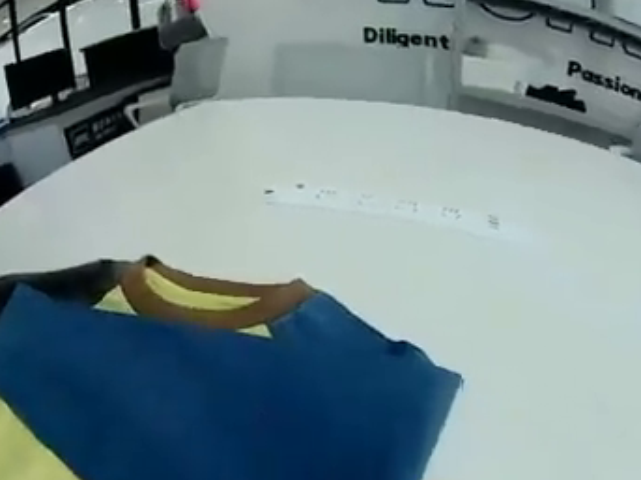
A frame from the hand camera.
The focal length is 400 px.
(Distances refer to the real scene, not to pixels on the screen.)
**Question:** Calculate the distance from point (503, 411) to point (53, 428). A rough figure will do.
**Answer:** It's about 0.24 meters.

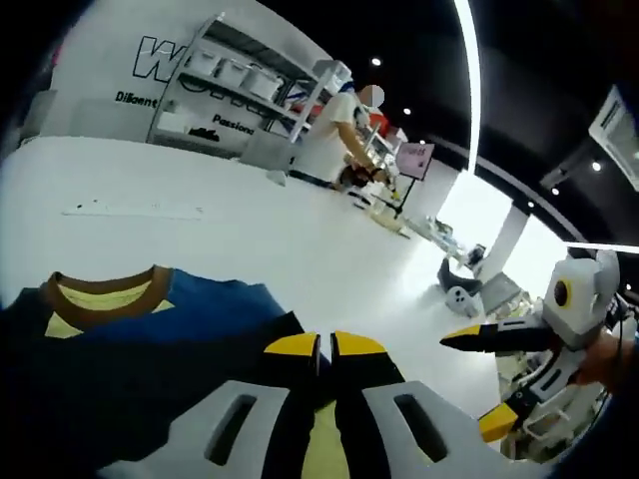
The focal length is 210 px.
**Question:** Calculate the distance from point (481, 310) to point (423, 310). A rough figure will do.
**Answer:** It's about 0.41 meters.

